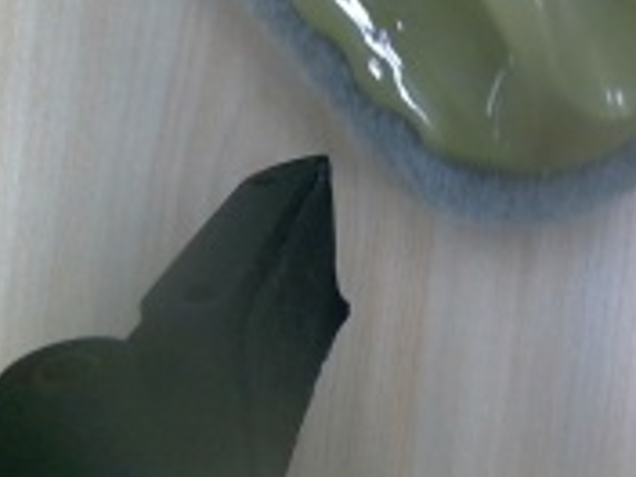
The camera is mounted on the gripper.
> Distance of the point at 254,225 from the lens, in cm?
That's 8.9 cm.
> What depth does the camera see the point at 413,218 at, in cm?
It's about 16.1 cm away.
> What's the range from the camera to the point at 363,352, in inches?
6.6 in from the camera.
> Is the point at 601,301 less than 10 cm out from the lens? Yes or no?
no
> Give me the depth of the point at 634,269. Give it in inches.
That's 6.1 in.
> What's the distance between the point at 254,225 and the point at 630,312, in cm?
The distance is about 10.0 cm.
